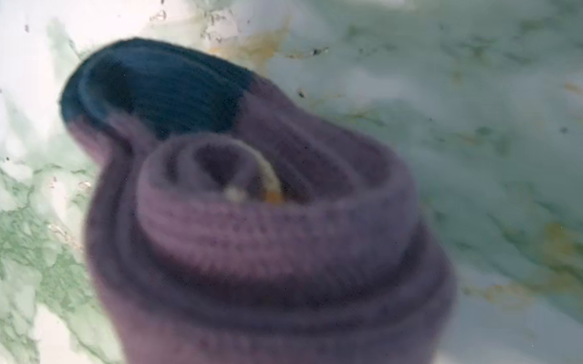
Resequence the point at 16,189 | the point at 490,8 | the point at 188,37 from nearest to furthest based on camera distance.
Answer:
the point at 490,8
the point at 188,37
the point at 16,189

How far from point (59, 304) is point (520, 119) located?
0.612 ft

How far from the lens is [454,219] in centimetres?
11.1

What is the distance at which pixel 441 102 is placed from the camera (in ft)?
0.34

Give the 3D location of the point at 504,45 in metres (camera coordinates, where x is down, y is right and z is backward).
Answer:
(-0.029, 0.047, -0.096)

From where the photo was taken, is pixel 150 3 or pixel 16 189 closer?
pixel 150 3

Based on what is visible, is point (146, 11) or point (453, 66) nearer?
point (453, 66)

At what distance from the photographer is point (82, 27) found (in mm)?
147

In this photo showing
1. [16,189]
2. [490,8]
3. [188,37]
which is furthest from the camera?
[16,189]

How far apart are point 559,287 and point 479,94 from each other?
1.74 inches

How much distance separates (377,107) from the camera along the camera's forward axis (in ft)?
0.36

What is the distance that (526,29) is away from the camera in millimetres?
94

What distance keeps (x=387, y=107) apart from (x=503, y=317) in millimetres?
54

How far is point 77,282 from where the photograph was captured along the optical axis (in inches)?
7.13

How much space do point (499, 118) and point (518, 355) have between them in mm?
54

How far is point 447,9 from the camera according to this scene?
99 mm

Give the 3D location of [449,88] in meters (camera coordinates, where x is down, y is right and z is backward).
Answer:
(-0.021, 0.037, -0.103)

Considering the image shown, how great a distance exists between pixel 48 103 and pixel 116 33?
4.7 centimetres

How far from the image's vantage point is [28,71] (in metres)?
0.17

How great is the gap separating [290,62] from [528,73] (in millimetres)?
56

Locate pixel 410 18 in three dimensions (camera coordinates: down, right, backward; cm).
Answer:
(-3.7, 2.8, -10.2)

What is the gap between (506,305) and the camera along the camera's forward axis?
0.366 feet

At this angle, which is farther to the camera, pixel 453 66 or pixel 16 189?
pixel 16 189
